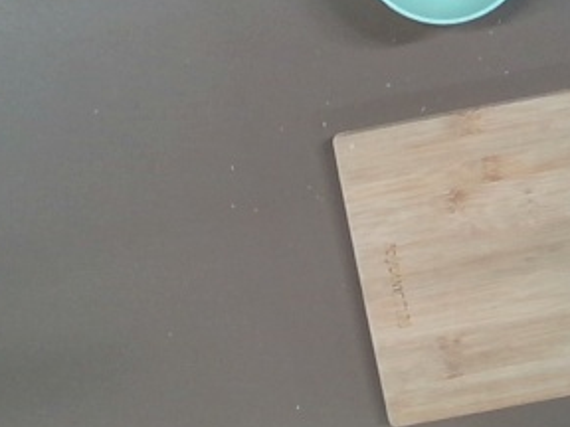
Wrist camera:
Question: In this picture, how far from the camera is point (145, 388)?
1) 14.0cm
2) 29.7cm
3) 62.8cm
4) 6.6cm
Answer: 3)

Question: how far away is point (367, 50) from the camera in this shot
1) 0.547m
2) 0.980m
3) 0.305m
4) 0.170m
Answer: 1)

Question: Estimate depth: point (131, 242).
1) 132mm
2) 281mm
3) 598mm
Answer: 3)

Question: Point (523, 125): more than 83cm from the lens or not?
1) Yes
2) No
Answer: 2)

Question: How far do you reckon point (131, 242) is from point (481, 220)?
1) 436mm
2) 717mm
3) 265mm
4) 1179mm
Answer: 3)

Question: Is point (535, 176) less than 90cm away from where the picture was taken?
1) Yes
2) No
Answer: 1)

